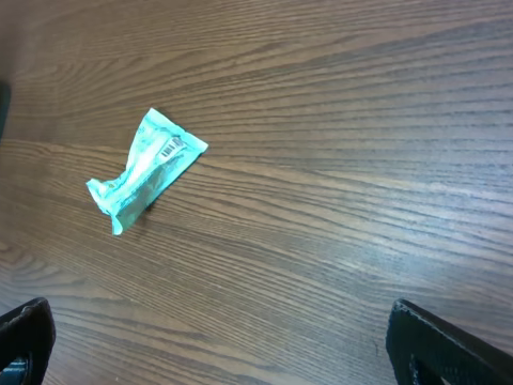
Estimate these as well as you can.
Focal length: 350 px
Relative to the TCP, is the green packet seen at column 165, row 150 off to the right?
Nope

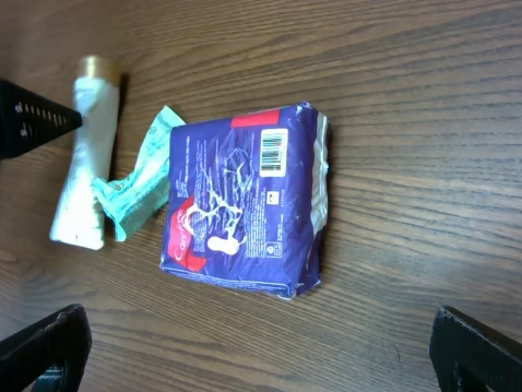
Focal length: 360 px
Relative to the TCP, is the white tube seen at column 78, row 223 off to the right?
Nope

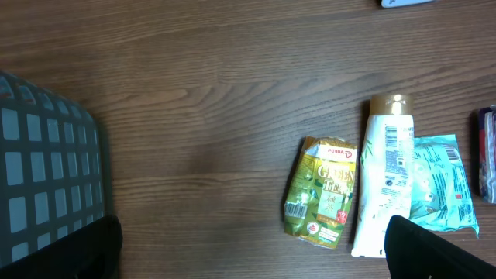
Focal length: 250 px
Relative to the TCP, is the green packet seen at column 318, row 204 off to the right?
Yep

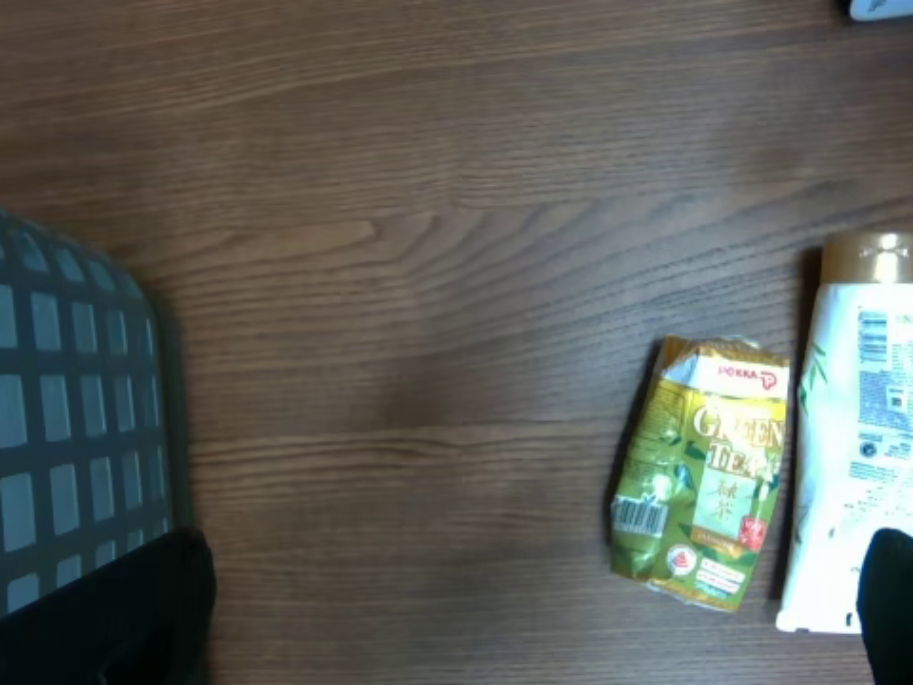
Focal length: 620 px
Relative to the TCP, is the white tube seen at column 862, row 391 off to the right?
Yep

